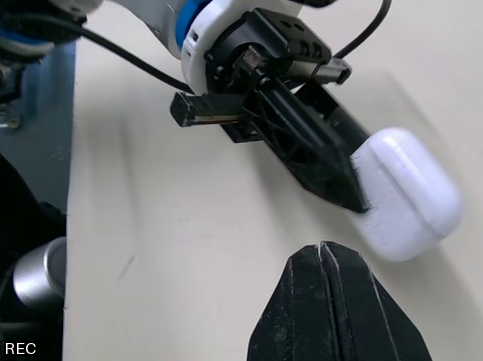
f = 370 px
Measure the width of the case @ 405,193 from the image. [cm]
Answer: 3.9
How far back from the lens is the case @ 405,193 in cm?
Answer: 13.7
